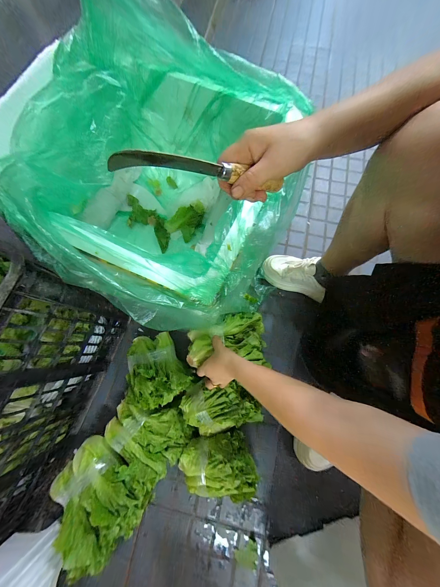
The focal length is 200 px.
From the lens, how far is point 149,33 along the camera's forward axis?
392 millimetres

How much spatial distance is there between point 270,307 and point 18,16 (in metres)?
1.796

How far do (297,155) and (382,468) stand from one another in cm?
32.4

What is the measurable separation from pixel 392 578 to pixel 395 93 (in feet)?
1.749

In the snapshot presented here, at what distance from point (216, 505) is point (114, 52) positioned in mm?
1058

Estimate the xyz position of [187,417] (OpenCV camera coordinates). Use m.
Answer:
(-0.076, 0.292, 0.474)

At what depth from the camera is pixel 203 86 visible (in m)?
0.422

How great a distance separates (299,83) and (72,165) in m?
1.085

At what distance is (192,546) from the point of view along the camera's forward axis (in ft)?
1.631

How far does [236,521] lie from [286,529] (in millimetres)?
122

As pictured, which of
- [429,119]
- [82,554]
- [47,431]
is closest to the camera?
[429,119]

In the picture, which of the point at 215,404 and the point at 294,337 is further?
the point at 294,337

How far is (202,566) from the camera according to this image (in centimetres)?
48.5

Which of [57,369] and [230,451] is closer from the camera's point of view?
[57,369]

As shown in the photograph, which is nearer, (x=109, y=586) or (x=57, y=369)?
(x=57, y=369)

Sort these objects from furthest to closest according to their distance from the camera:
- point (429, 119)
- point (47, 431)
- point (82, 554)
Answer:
point (47, 431) > point (82, 554) > point (429, 119)

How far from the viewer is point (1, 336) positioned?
0.303 metres

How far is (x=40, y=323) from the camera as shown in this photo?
350 millimetres

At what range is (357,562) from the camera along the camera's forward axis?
16.90 inches

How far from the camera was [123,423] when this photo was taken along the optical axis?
0.475 m

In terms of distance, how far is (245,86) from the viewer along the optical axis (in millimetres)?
419

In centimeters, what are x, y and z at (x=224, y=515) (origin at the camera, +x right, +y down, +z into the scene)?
(1.1, 56.4, 51.2)

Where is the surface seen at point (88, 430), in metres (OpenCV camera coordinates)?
(-0.367, 0.384, 0.562)
